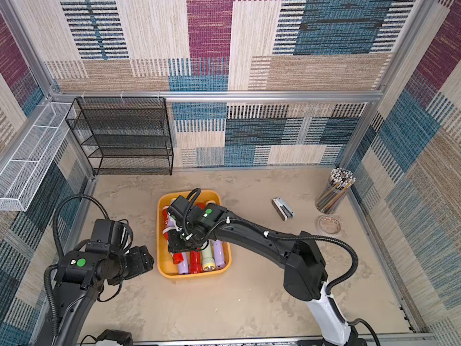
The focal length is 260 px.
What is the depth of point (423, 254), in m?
0.805
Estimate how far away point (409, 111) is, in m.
0.842
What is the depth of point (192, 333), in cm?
79.3
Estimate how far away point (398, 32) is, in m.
0.822
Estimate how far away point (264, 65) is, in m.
0.892
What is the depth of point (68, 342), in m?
0.424
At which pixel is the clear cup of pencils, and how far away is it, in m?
(341, 179), 0.928 m
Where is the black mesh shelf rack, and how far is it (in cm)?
(121, 136), 111.3 cm
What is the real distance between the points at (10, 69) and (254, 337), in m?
1.074
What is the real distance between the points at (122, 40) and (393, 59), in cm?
88.4
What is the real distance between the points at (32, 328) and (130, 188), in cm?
60.6
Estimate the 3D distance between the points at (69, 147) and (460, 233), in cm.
133.9
